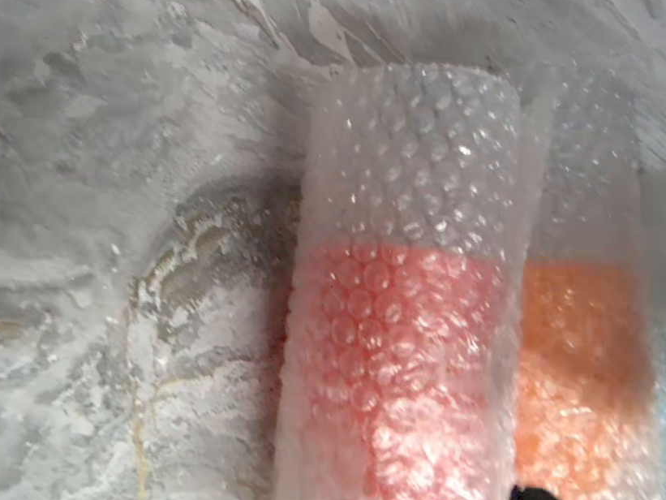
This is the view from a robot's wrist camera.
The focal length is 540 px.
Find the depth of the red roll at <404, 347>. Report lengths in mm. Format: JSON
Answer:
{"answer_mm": 196}
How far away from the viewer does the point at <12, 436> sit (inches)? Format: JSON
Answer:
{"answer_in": 7.0}
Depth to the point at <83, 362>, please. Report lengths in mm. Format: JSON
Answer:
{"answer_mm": 196}
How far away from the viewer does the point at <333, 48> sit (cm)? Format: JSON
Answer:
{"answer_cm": 29.2}
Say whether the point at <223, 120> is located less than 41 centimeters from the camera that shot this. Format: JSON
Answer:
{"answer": true}
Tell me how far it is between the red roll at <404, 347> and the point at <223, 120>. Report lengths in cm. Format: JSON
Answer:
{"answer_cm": 12.5}
